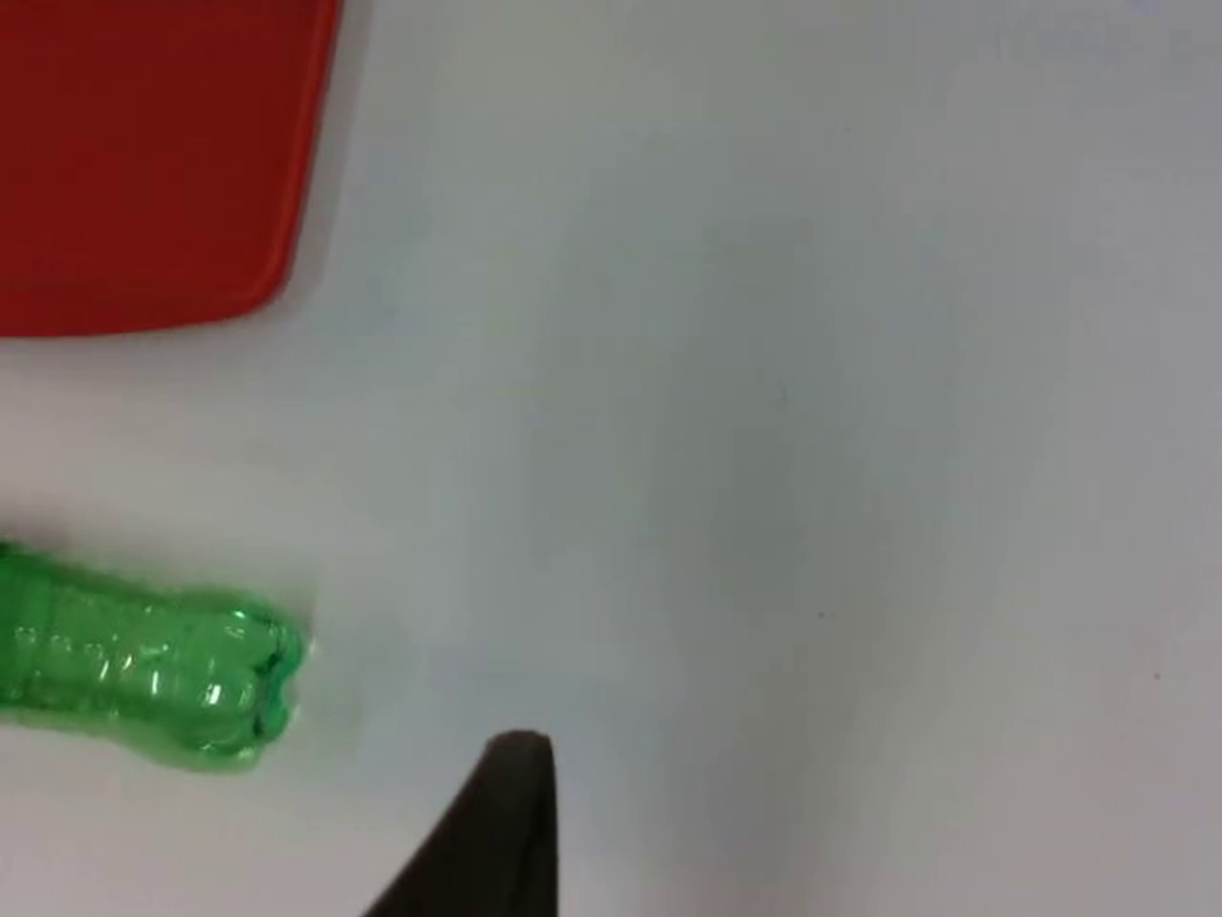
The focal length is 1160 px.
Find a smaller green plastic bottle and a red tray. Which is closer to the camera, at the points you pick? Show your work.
Smaller green plastic bottle: at (176, 673), depth ≈ 38.5 cm
Red tray: at (159, 119), depth ≈ 48.4 cm
Comparison: 38.5 < 48.4
Answer: smaller green plastic bottle
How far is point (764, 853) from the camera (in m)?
0.416
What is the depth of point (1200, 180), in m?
0.489
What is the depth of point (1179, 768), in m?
0.427
